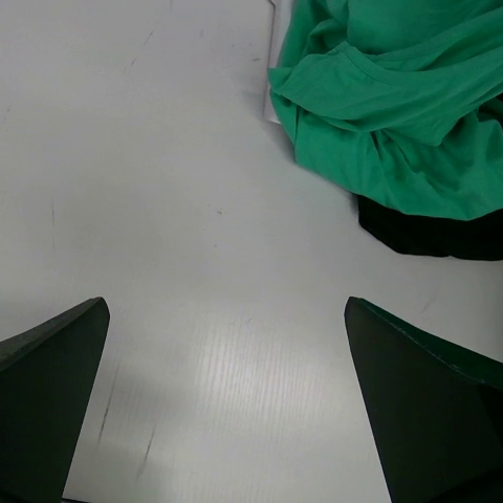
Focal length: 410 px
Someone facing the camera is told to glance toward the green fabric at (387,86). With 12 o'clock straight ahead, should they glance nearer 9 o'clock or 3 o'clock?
9 o'clock
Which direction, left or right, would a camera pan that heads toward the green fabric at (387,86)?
Right
